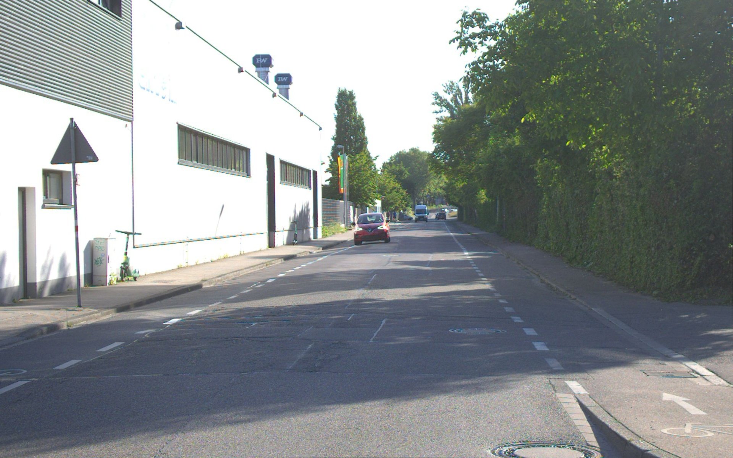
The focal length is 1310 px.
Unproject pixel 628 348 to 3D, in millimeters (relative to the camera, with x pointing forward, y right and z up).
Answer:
(15941, 3228, -1504)

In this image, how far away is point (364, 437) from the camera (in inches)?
364

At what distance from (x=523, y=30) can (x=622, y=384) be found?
58.8 ft

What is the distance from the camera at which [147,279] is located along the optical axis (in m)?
31.4

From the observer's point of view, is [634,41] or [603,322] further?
[634,41]

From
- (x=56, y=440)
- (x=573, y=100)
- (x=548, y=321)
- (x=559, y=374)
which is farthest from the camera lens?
(x=573, y=100)

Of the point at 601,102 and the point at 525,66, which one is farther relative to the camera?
the point at 601,102

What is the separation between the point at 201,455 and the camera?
27.9 ft

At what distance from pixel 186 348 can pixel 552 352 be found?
436 centimetres

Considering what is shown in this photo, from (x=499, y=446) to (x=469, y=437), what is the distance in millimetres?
311

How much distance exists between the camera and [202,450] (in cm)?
860

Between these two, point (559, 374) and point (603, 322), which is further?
point (603, 322)

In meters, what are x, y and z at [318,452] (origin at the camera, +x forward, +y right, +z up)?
(8.67, -0.30, -1.50)

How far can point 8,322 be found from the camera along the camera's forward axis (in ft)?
62.2

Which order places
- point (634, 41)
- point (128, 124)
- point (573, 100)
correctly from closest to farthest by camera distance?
1. point (634, 41)
2. point (573, 100)
3. point (128, 124)

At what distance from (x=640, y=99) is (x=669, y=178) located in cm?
155

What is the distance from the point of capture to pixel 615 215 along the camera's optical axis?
3285 centimetres

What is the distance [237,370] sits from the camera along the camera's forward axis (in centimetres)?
1320

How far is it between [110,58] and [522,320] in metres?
13.5

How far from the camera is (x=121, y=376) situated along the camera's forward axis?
13.2m

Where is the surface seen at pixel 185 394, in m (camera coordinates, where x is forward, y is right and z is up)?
(11.53, -1.58, -1.49)

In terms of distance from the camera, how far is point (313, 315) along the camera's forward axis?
65.1ft

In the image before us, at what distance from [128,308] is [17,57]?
190 inches
